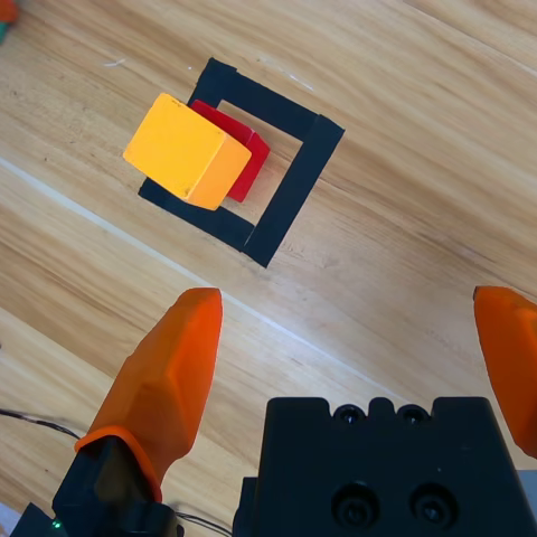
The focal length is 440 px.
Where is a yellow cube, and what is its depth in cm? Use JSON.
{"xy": [178, 148], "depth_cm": 21.3}
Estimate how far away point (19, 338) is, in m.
0.304
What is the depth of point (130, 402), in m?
0.091
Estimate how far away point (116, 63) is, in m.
0.294
